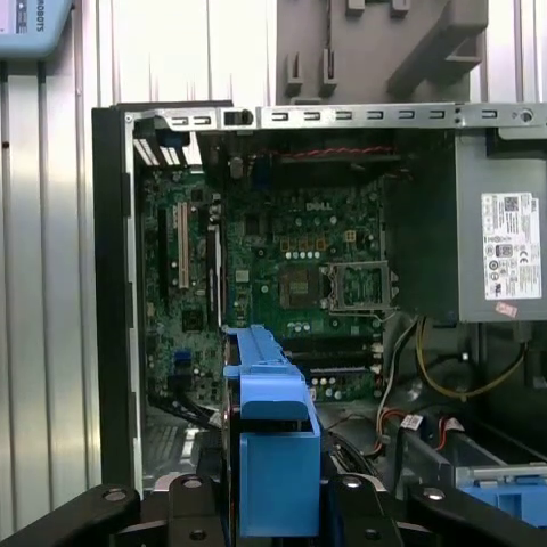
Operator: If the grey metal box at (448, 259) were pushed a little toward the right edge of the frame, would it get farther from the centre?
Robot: yes
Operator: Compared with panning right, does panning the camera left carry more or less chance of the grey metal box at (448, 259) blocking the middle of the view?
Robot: less
